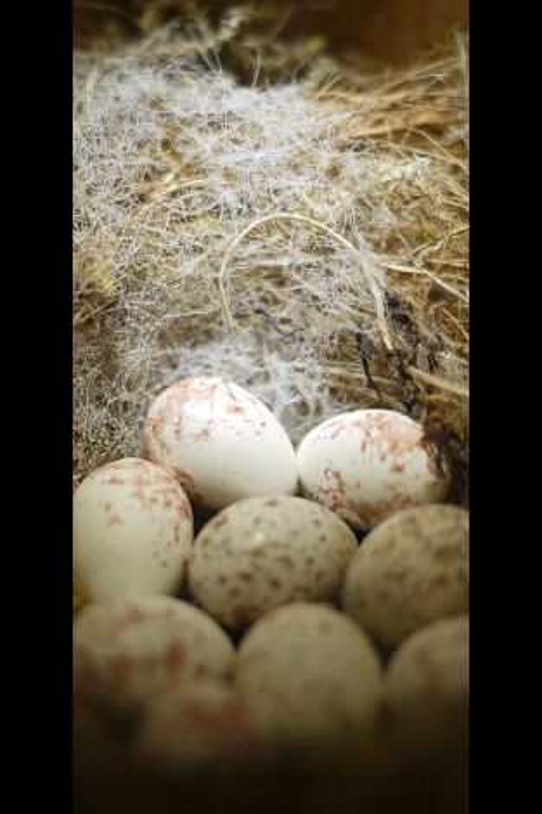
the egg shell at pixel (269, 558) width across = 1.0 centimetres
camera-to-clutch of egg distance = 11.7 centimetres
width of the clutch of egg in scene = 3.7 centimetres
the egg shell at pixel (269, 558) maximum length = 1.6 centimetres
